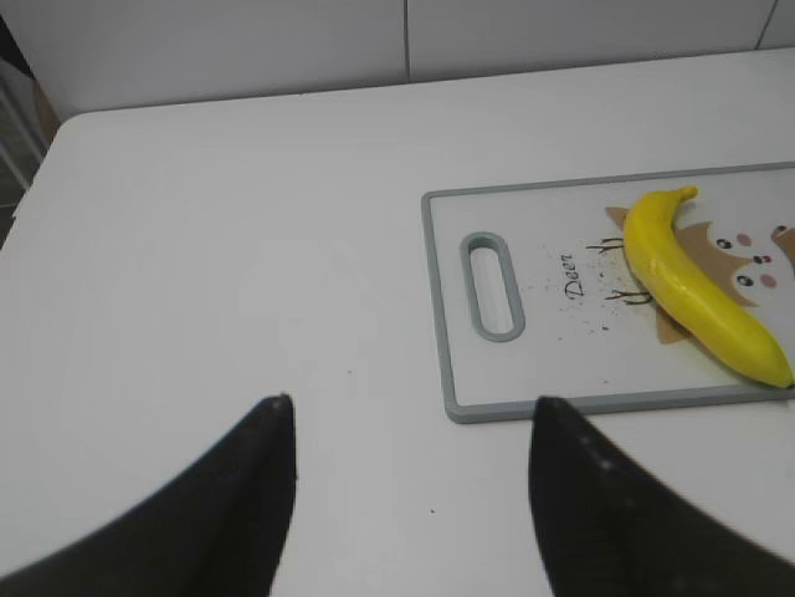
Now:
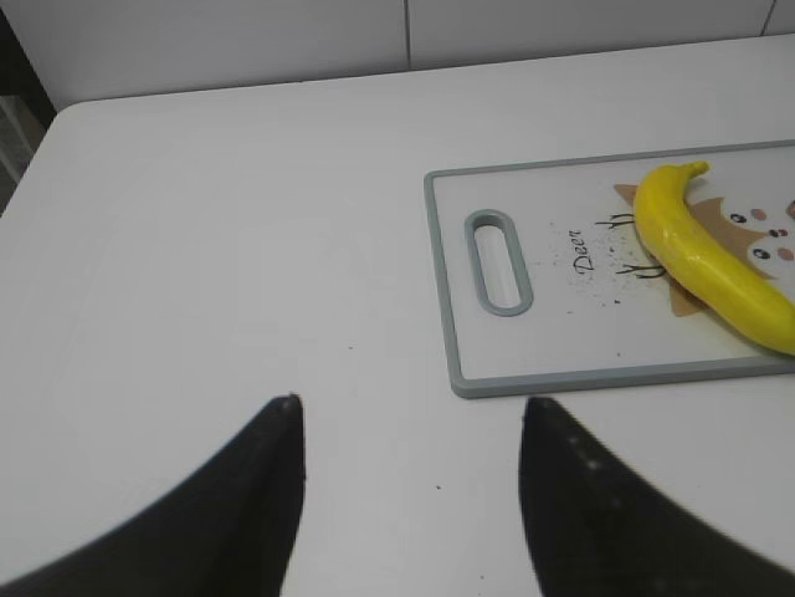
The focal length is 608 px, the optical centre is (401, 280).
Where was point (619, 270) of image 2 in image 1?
[608, 296]
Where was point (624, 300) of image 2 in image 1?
[612, 327]
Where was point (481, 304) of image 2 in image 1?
[475, 328]
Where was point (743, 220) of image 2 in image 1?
[729, 246]
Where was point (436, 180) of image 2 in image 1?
[433, 201]
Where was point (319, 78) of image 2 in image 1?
[320, 90]
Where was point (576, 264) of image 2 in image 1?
[567, 289]
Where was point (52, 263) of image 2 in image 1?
[62, 280]
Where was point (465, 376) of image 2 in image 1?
[458, 401]
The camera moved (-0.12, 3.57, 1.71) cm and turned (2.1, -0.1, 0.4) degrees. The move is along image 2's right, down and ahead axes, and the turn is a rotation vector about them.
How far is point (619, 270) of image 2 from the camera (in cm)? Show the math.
Match in image 1: (608, 296)
Lens distortion: small
With the camera's turn undone = (608, 296) rotated by (-2.1, 0.1, -0.4) degrees = (610, 317)
Disparity in y = 317 - 270 = 47 px
Pixels from centre = 317 - 280 = 37 px
Depth = (focal length × move down - pixels from centre × move ahead) / disparity = (608 × 3.57 - 37 × 1.71) / 47 = (2170.56 - 63.27) / 47 = 2107.29 / 47 = 44.8 cm
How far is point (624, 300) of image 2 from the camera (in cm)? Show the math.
Match in image 1: (612, 327)
Lens distortion: small
With the camera's turn undone = (612, 327) rotated by (-2.1, 0.1, -0.4) degrees = (614, 348)
Disparity in y = 348 - 300 = 48 px
Pixels from centre = 348 - 280 = 68 px
Depth = (focal length × move down - pixels from centre × move ahead) / disparity = (608 × 3.57 - 68 × 1.71) / 48 = (2170.56 - 116.28) / 48 = 2054.28 / 48 = 42.8 cm
